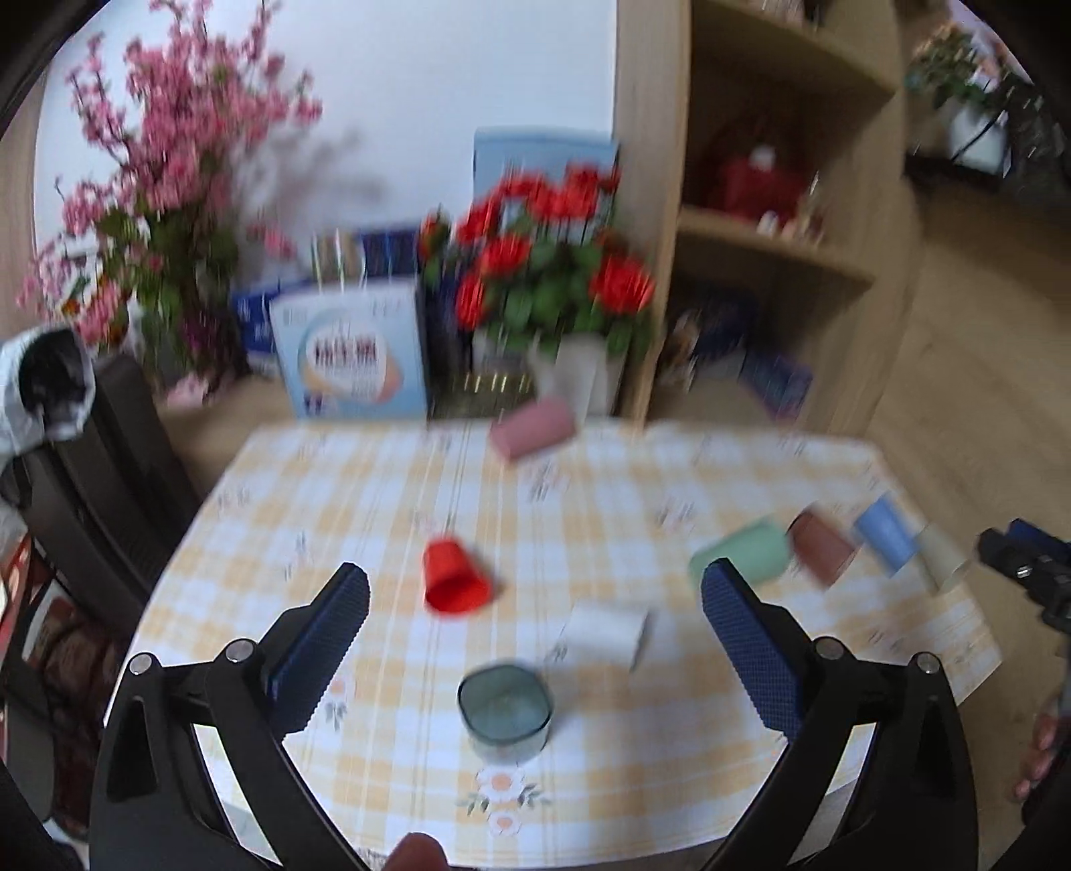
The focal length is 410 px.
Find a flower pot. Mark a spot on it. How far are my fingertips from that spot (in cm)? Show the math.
Where the fingertips would meet: pixel (531, 552), depth ≈ 13.1 cm
Flower pot: pixel (586, 376), depth ≈ 60.2 cm
Forward = object depth − fingertip depth = 60.2 − 13.1 = 47.1 cm
Right of the fingertips ≈ 7.9 cm
Down from the fingertips ≈ -13.7 cm
Straight-line distance = √(forward² + right² + down²) = √(47.1² + 7.9² + (-13.7)²) = 49.7 cm
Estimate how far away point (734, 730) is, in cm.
27.9
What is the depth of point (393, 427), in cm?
65.3
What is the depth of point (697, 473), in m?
0.58
